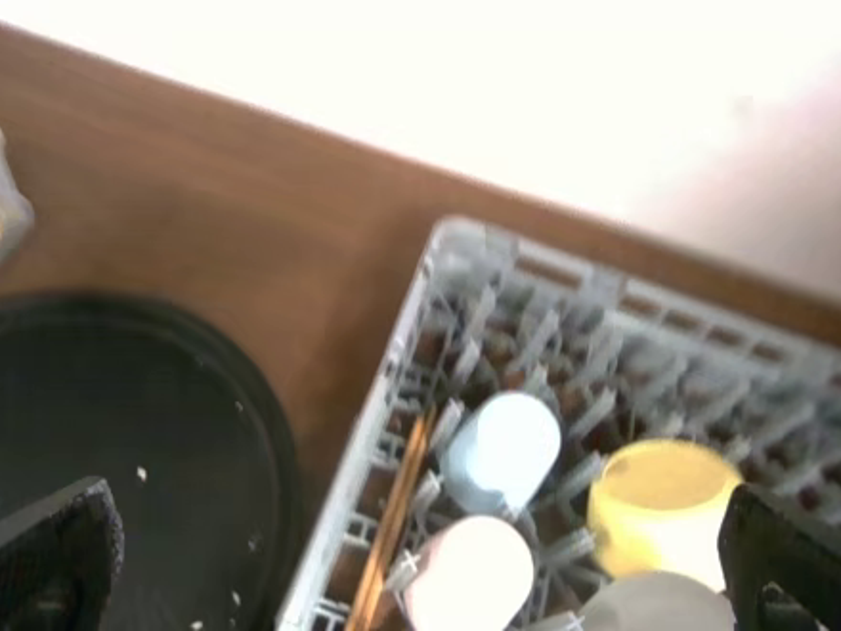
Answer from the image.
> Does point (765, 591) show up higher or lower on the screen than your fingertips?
lower
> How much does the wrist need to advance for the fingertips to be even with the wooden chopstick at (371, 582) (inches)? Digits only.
9.2
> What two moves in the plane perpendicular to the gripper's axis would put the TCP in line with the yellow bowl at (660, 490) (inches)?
6.5 to the right; 8.8 down
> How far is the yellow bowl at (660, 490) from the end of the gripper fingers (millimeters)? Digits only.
373
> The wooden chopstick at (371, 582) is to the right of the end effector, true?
no
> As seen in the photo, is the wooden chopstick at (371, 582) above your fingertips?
no
